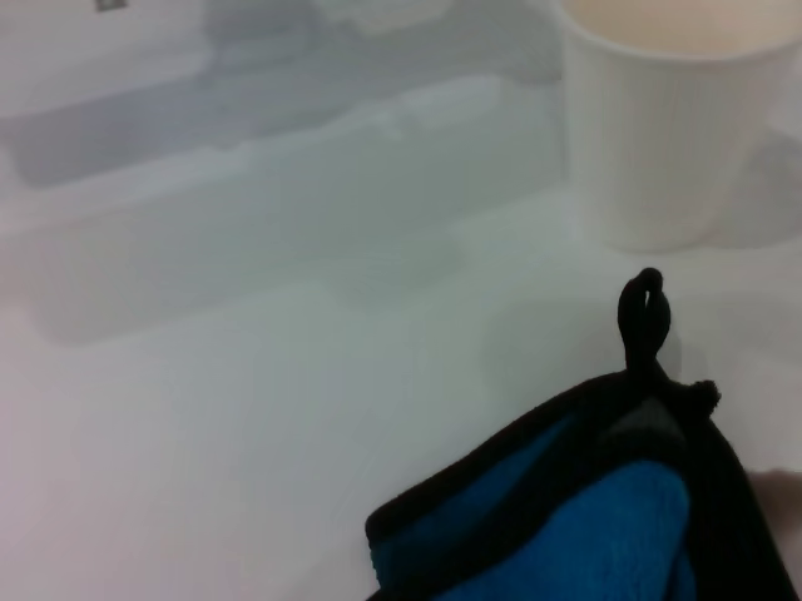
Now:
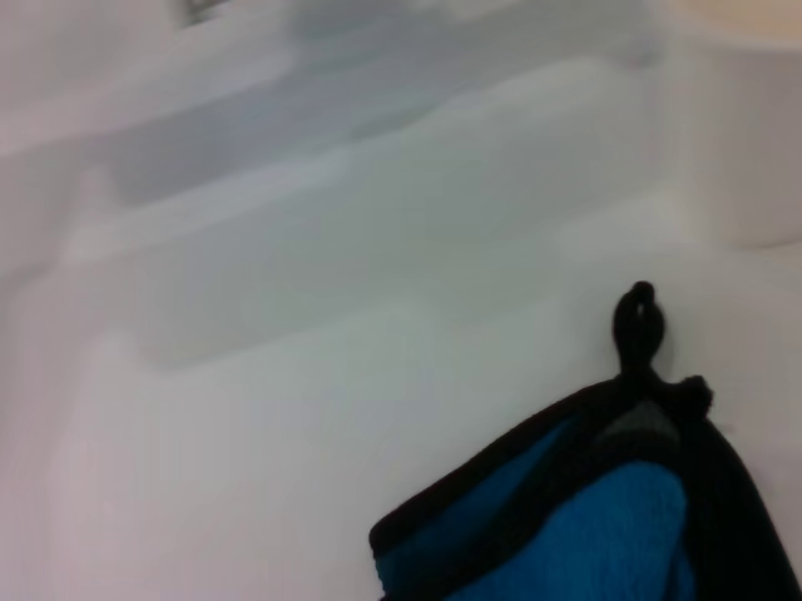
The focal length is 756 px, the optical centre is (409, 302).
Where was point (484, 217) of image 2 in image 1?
[369, 223]
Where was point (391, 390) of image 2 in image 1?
[269, 383]
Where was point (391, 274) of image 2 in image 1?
[275, 274]
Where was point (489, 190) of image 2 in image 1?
[375, 199]
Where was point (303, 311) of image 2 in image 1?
[184, 307]
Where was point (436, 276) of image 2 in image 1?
[320, 276]
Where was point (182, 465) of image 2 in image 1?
[44, 457]
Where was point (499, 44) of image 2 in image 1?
[392, 67]
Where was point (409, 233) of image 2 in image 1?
[295, 236]
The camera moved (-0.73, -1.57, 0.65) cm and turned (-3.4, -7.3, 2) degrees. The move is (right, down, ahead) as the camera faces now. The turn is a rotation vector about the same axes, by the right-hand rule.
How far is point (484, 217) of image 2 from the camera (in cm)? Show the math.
Same point in image 1: (369, 223)
Lens distortion: small
With the camera's turn undone = (369, 223) rotated by (3.4, 7.3, -2) degrees = (462, 177)
Parallax in y = 177 - 217 = -40 px
Pixels from centre = 177 - 302 = -125 px
Depth = (focal length * move down - pixels from centre * move ahead) / parallax = (756 * (-1.57) - (-125) * 0.65) / (-40) = (-1186.92 - (-81.25)) / (-40) = -1105.67 / (-40) = 27.6 cm
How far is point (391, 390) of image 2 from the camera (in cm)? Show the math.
Same point in image 1: (269, 383)
Lens distortion: small
With the camera's turn undone = (269, 383) rotated by (3.4, 7.3, -2) degrees = (369, 340)
Parallax in y = 340 - 390 = -50 px
Pixels from centre = 340 - 302 = 38 px
Depth = (focal length * move down - pixels from centre * move ahead) / parallax = (756 * (-1.57) - 38 * 0.65) / (-50) = (-1186.92 - 24.7) / (-50) = -1211.62 / (-50) = 24.2 cm
